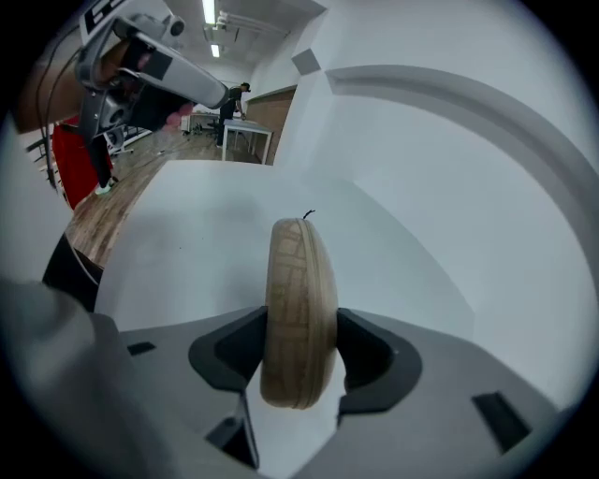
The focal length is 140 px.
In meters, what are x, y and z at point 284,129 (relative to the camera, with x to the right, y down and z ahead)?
(-0.194, -1.190, 1.291)

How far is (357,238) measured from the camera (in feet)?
1.41

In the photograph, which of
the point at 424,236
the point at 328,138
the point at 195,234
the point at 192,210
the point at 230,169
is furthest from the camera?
the point at 328,138

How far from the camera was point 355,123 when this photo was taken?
778mm

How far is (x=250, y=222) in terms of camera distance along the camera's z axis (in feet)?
0.99

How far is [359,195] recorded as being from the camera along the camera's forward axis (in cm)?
74.4

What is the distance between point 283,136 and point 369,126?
0.97 metres

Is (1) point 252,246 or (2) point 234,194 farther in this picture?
(2) point 234,194

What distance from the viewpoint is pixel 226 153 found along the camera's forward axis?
2.81 meters

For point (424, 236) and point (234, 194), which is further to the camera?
point (424, 236)

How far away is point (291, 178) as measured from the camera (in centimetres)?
57.0

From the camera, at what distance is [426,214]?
53.4 cm

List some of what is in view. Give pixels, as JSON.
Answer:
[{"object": "glasses case", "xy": [299, 281]}]

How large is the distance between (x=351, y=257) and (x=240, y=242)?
0.877ft

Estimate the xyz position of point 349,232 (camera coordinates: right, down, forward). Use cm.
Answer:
(15.1, -2.3, 43.5)

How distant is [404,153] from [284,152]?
110.6 centimetres

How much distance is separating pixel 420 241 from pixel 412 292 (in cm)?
37.2

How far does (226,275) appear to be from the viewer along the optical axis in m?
0.20
